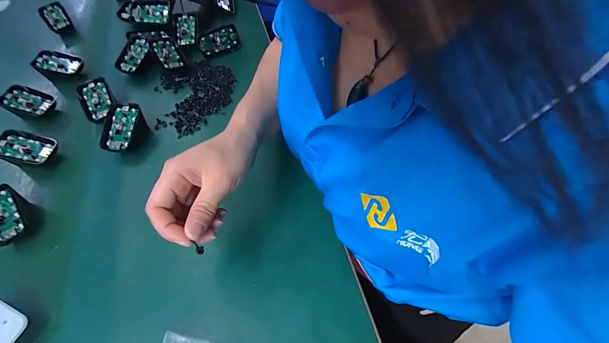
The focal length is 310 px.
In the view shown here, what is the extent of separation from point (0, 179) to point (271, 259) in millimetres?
931

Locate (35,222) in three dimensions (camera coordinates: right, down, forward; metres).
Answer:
(-0.321, 0.060, 0.369)

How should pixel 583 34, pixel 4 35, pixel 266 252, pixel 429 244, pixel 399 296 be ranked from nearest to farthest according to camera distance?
pixel 583 34
pixel 429 244
pixel 399 296
pixel 266 252
pixel 4 35

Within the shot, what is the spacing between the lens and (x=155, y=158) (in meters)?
0.427

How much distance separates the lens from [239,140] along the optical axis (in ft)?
0.947

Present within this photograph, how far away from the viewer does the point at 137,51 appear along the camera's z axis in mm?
514

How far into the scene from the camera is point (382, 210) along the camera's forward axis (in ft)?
0.674

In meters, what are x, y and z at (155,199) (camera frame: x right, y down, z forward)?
(-0.122, 0.023, 0.255)

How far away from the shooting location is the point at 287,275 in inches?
12.85

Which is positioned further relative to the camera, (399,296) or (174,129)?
(174,129)

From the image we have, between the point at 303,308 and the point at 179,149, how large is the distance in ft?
0.892

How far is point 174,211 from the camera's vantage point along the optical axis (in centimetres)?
27.0

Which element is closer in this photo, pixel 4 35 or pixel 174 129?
pixel 174 129

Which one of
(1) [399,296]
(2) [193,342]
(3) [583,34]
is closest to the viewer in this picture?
(3) [583,34]

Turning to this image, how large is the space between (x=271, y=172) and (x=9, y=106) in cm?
42.0

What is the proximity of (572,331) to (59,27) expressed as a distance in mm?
839

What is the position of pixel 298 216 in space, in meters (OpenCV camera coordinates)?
(-0.007, 0.053, 0.366)

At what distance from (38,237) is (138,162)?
0.136 meters

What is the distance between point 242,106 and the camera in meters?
0.325

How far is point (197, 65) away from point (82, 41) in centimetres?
33.5

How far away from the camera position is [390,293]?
0.309m

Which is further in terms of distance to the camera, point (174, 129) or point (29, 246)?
point (174, 129)

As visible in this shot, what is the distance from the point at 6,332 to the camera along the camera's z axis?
0.292 m
